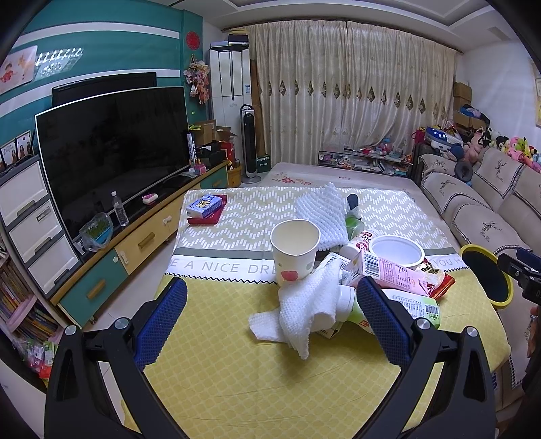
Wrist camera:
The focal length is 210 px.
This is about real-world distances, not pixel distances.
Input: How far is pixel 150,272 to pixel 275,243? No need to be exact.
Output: 1.3 m
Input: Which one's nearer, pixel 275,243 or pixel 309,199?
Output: pixel 275,243
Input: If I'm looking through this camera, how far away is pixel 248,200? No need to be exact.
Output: 0.5 m
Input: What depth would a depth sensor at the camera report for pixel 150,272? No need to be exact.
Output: 1.2 m
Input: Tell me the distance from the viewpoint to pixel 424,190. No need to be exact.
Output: 1.7 m
